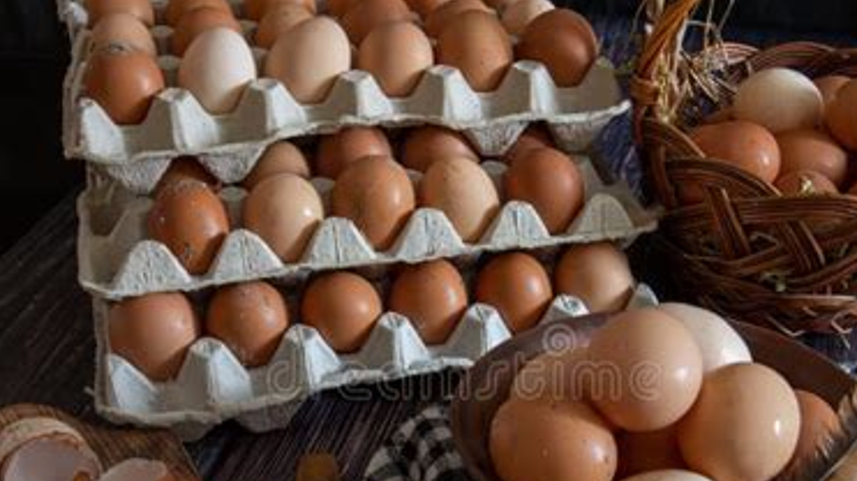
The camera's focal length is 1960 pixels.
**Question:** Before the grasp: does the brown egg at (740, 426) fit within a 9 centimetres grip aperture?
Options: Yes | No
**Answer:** Yes

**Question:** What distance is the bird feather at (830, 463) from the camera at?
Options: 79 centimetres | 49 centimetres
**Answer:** 79 centimetres

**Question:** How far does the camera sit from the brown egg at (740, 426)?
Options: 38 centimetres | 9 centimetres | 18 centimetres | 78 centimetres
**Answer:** 78 centimetres

